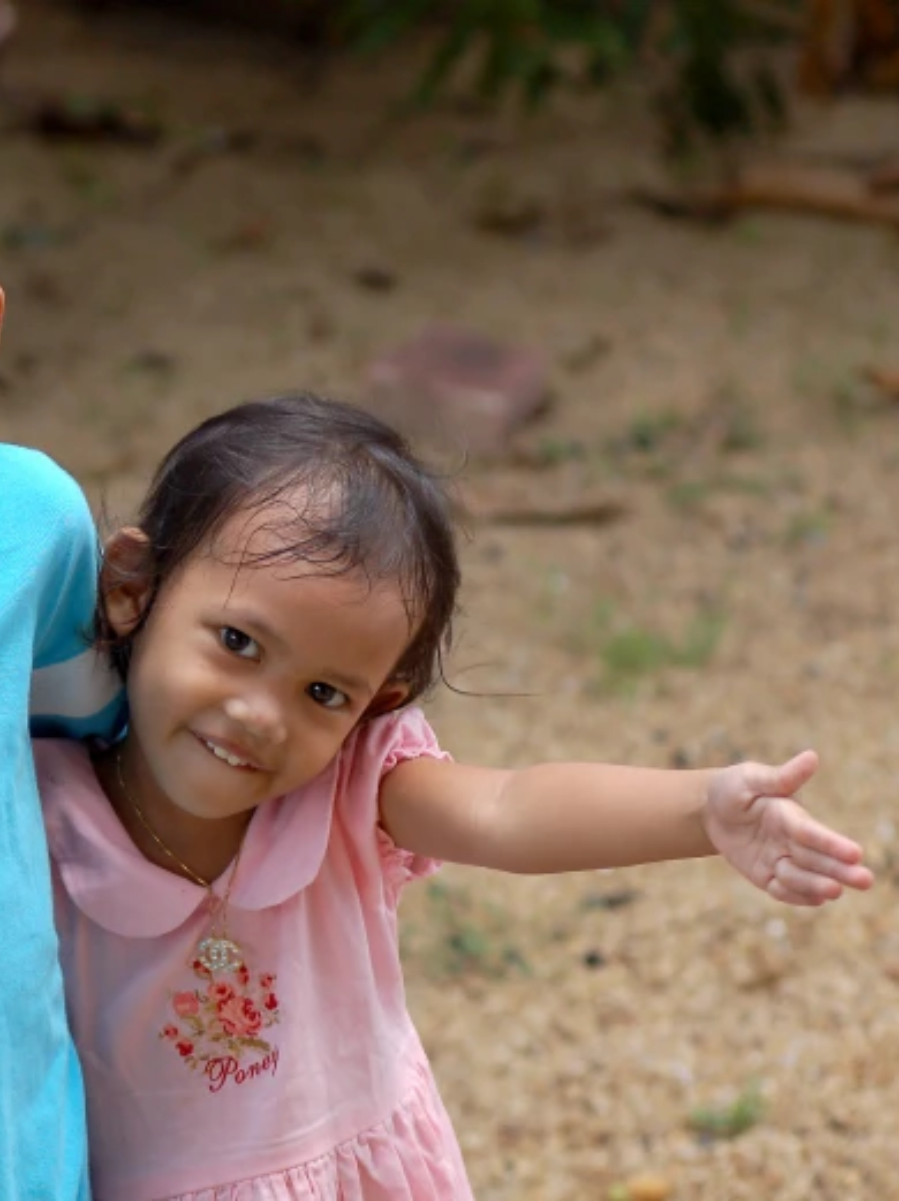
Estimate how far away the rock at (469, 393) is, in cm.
427.7
